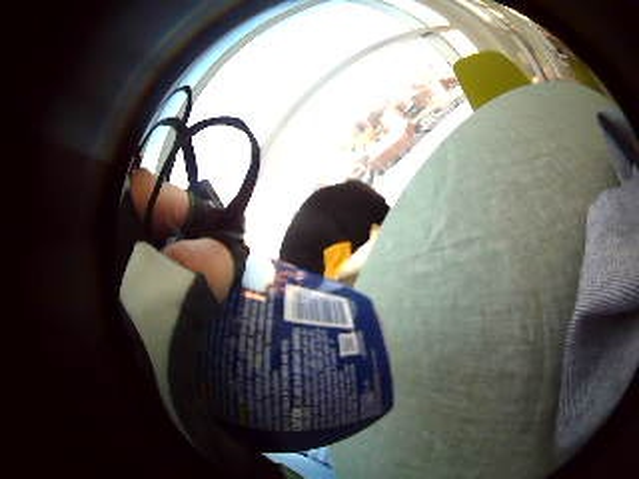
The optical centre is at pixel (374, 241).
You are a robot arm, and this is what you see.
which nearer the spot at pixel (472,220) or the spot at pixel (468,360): the spot at pixel (468,360)
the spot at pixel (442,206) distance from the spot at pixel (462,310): 10.8 cm
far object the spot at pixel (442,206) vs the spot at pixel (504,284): the spot at pixel (442,206)
